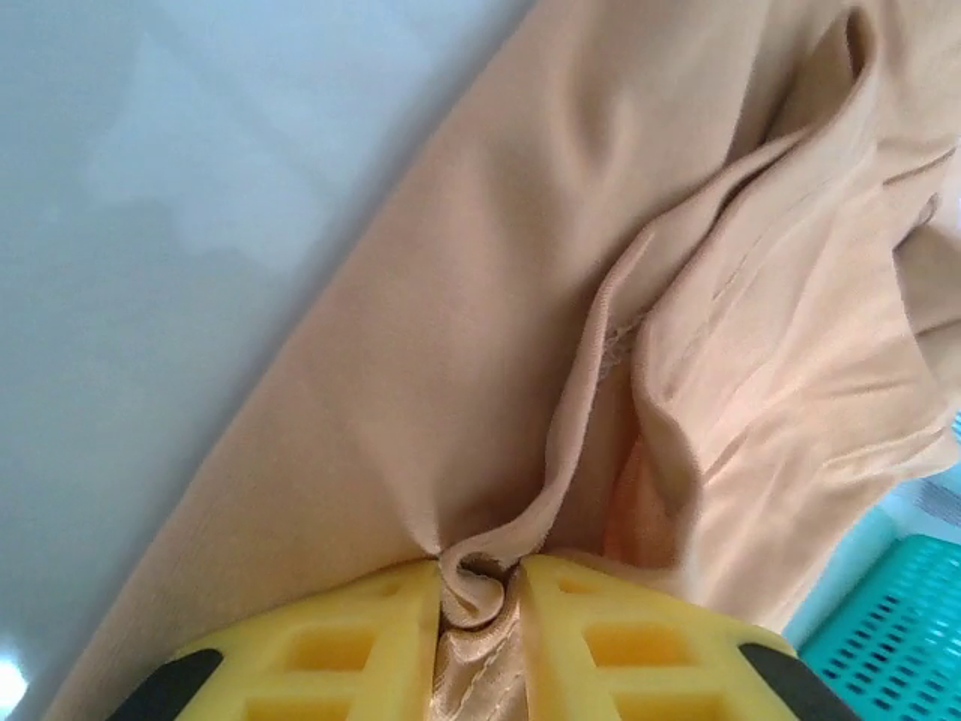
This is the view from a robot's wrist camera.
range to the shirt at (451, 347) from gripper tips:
4 cm
